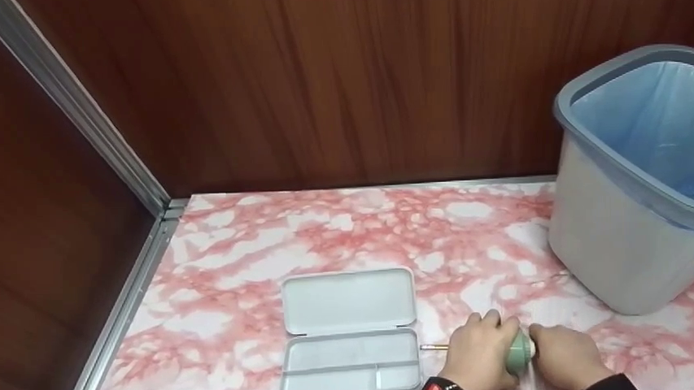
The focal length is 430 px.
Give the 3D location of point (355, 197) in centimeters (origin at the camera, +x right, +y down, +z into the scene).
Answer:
(1.8, 0.5, 85.4)

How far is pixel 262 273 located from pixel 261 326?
0.095m

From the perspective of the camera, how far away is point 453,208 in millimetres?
792

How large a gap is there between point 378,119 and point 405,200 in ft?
0.544

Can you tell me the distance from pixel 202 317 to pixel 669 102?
79.3 centimetres

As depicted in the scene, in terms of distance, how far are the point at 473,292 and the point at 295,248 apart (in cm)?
32.8

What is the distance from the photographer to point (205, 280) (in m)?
0.797

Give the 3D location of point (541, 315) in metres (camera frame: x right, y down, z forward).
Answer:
(0.297, 0.186, 0.629)

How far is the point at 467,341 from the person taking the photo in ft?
1.730

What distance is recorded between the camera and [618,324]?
59.3cm

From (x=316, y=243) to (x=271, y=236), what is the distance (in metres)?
0.092

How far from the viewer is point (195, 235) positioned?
872 mm

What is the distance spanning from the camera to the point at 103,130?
817 mm

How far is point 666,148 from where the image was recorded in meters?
0.572

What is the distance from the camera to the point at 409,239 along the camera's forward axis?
76.9 cm

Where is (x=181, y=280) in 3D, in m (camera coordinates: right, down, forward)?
(-0.288, 0.150, 0.808)

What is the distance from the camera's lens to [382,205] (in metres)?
0.830
